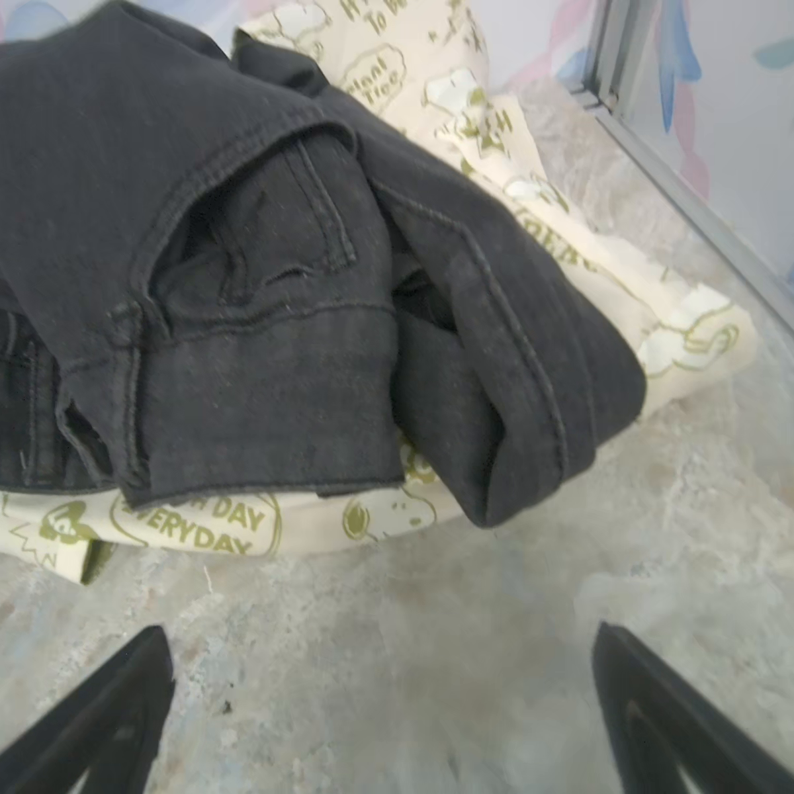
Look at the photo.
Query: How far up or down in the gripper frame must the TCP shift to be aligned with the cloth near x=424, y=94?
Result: up by 4.5in
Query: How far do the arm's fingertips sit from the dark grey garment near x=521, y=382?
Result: 2.7in
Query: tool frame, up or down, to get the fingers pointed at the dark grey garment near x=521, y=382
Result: up
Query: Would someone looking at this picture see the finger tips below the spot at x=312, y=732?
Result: no
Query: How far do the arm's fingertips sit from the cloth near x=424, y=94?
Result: 9.4in
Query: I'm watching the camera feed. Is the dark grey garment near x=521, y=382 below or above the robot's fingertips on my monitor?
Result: above
